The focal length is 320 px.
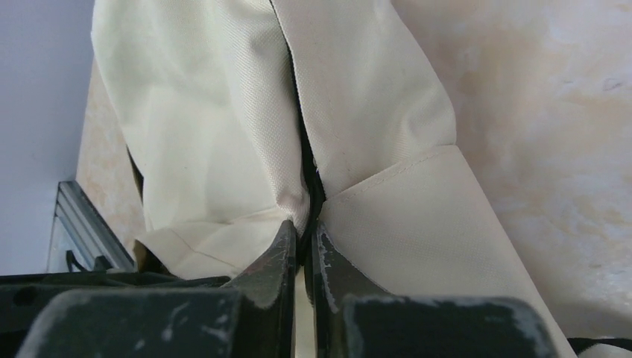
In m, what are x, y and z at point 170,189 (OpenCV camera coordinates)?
(-0.113, 0.007, 0.248)

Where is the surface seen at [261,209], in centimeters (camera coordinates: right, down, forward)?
(-3.4, 1.7, 20.2)

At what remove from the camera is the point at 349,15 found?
14.2 centimetres

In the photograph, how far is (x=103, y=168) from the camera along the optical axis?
49.1 centimetres

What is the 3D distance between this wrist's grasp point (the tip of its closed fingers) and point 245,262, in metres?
0.054

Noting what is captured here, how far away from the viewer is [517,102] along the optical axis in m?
0.181

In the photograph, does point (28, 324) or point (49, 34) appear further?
point (49, 34)

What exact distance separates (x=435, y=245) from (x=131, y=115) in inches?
9.74

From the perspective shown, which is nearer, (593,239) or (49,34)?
(593,239)

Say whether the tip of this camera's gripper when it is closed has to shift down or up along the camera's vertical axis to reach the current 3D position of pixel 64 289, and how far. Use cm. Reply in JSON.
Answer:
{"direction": "down", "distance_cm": 2.9}

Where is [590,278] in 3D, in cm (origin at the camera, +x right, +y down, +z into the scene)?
(14.4, 5.1, 16.7)

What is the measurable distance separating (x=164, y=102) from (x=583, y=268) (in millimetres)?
284

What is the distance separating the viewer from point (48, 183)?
608 mm

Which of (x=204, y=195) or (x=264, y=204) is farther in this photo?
(x=204, y=195)

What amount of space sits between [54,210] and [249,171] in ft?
2.131

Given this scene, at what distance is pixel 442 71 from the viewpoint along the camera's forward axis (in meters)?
0.203

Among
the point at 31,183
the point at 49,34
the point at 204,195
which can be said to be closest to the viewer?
the point at 204,195

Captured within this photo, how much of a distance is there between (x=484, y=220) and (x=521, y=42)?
110 millimetres

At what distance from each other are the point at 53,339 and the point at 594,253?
0.218 meters

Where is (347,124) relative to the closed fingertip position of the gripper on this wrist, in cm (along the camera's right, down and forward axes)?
(1.8, -4.5, -0.9)

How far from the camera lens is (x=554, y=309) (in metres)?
0.177

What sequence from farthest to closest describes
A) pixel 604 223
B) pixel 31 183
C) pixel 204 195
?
pixel 31 183, pixel 204 195, pixel 604 223

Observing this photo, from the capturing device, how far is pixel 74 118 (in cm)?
58.3

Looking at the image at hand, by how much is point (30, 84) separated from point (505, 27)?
0.665 metres

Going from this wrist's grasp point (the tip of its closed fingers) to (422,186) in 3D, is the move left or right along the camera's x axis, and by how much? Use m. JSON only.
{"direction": "right", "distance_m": 0.050}

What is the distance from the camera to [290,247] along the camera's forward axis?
0.350 feet

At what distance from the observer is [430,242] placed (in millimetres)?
139
